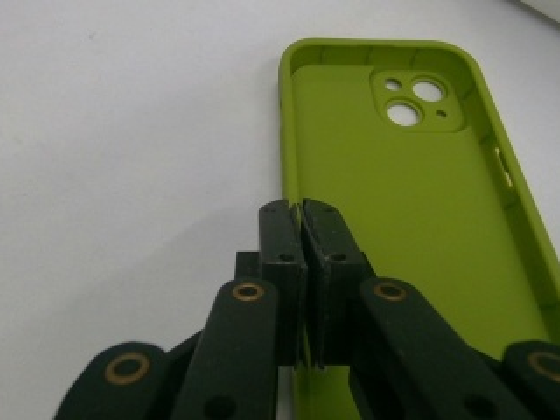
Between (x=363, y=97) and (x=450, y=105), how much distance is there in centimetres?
3.4

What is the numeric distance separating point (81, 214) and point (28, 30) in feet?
0.334

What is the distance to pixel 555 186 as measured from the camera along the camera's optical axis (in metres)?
0.140

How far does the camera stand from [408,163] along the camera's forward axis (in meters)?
0.133

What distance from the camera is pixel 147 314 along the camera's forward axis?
10.8cm

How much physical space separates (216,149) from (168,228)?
3.5 cm

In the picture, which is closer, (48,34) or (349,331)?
(349,331)

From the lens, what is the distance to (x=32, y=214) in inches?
4.71

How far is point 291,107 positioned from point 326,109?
0.020 m

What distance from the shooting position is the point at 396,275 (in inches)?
4.32

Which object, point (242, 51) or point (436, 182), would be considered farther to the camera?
point (242, 51)

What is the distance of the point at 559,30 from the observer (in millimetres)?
182

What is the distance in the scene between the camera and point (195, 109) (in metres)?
0.146

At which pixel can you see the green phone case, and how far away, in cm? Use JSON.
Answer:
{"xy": [410, 228], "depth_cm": 11.8}

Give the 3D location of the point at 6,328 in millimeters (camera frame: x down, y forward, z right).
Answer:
(34, 103, -78)

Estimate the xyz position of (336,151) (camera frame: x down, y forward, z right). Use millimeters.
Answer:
(-20, 134, 19)

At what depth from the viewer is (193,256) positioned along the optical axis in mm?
117

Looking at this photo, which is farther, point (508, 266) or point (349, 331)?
point (508, 266)
